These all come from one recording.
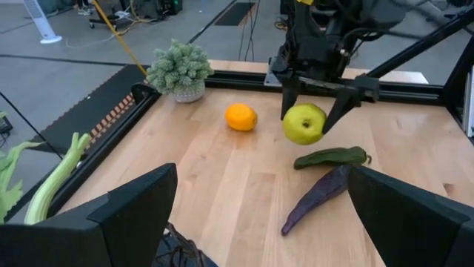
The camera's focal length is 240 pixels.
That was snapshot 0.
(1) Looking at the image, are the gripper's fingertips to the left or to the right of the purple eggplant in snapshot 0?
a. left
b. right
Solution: a
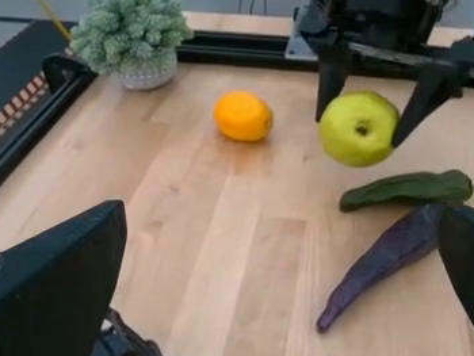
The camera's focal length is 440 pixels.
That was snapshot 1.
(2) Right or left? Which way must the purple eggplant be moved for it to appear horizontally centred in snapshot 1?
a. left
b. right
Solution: a
